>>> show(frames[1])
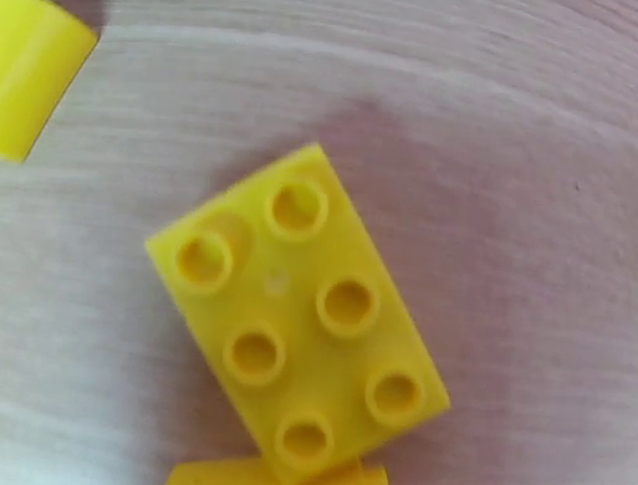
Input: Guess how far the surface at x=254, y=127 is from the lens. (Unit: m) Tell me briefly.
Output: 0.099 m from the camera.
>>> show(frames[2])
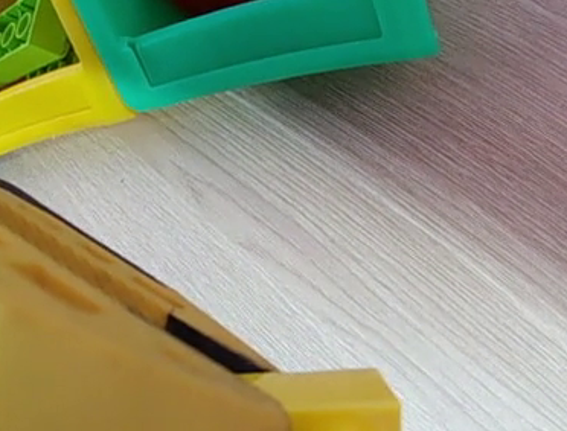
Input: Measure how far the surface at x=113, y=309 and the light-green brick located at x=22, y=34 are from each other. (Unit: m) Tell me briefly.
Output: 0.252 m or so.
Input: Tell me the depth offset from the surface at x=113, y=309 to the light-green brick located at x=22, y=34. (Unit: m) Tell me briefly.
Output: 0.209 m, approximately.
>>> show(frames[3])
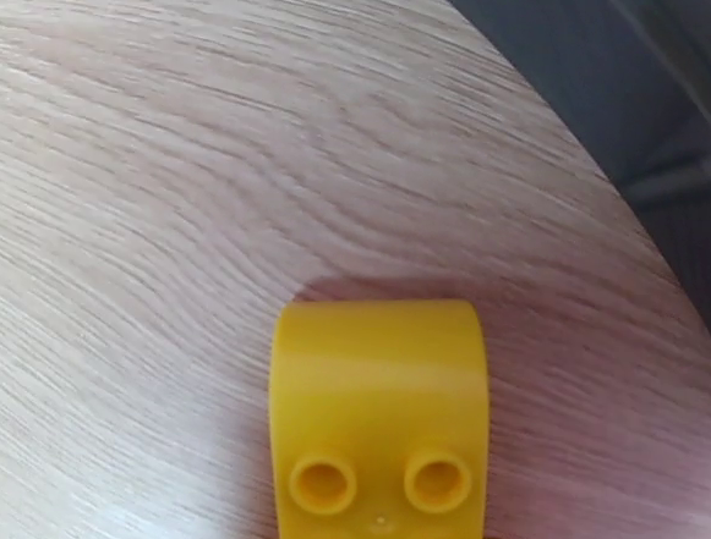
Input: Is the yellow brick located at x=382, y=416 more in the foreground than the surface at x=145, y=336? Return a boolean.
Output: True
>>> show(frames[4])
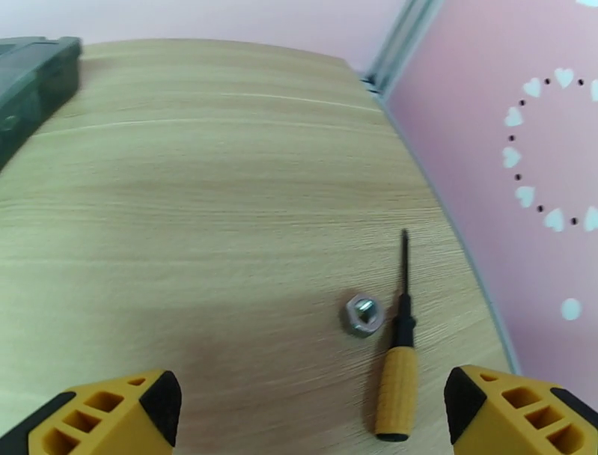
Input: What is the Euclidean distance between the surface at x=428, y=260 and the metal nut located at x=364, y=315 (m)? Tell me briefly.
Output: I get 0.085 m.
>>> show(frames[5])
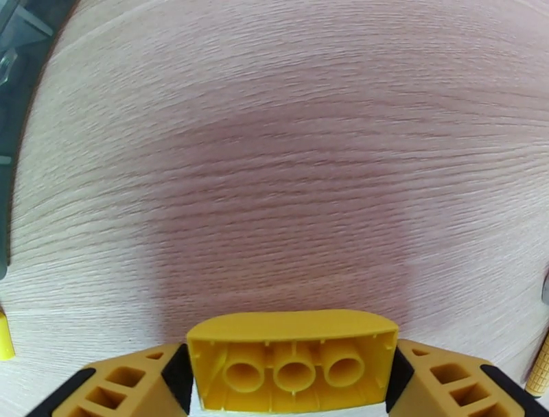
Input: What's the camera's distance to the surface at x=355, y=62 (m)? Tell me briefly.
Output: Close to 0.094 m.
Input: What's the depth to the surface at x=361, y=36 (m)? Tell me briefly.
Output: About 0.093 m from the camera.
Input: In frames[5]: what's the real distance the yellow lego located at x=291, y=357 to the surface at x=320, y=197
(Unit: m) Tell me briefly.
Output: Close to 0.053 m.
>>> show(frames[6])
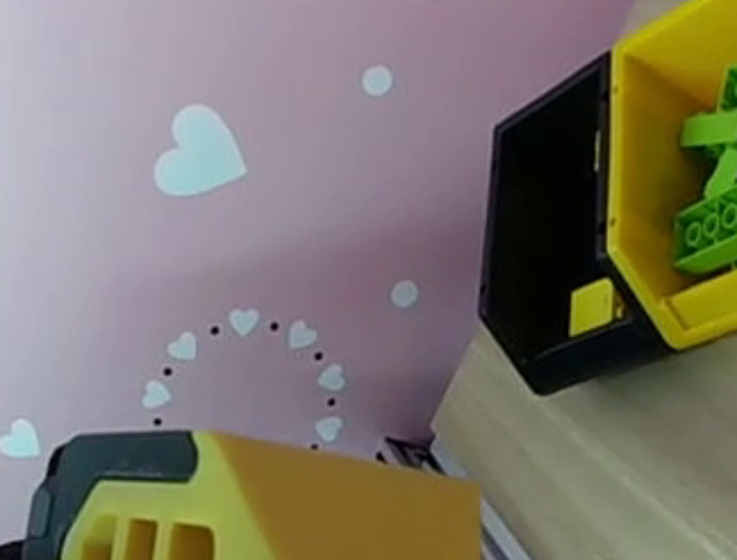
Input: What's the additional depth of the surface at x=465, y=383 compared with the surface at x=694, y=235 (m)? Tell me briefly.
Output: Just about 0.236 m.
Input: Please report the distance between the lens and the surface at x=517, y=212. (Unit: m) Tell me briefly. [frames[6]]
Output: Estimated at 0.629 m.
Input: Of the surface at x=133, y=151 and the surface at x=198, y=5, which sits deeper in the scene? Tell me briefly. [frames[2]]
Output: My answer is the surface at x=133, y=151.
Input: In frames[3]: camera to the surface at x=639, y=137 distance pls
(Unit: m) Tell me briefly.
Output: The surface at x=639, y=137 sits about 0.063 m away.
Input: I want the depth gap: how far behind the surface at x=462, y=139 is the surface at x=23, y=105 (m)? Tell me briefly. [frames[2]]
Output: I'd say 0.057 m.
